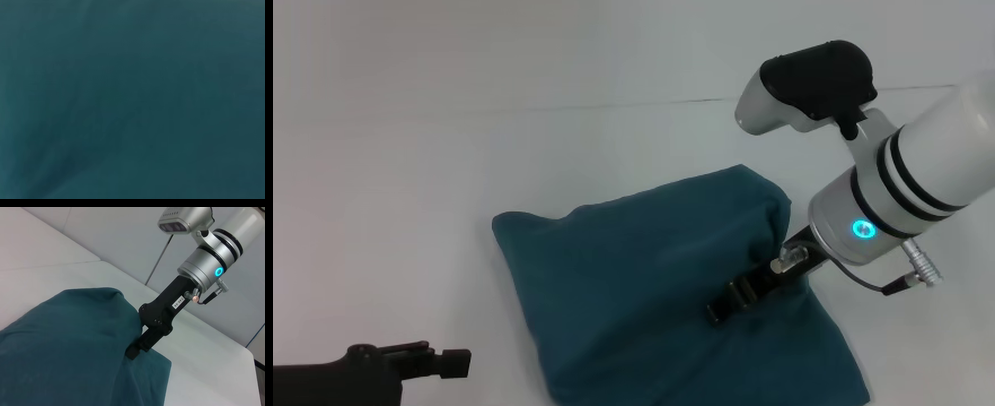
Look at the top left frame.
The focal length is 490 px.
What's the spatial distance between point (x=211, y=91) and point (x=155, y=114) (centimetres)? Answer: 2.9 cm.
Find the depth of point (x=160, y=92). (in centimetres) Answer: 25.0 cm.
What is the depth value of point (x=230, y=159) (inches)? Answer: 9.2 in.
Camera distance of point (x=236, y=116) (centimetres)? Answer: 24.1 cm.
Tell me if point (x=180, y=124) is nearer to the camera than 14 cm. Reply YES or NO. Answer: NO.
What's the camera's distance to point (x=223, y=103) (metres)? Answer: 0.244 m.
